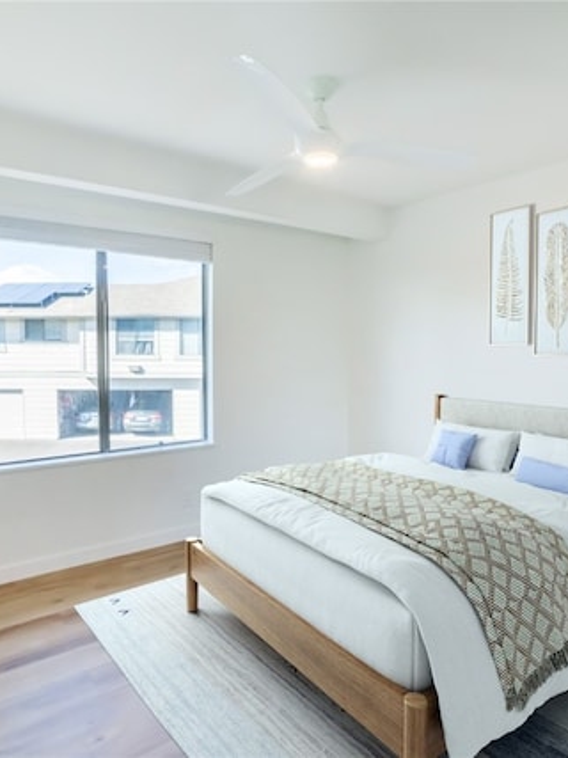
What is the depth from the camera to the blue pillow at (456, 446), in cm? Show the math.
Edge pixels: (433, 442), (472, 453)
Actual size across the view ≈ 26.6 cm
Apparent size = √((472 − 433)² + (453 − 442)²) = 41 px
Focal length ≈ 540 px
Distance = focal length × actual size ÷ apparent size = 540 × 26.6 ÷ 41 = 350.3 cm
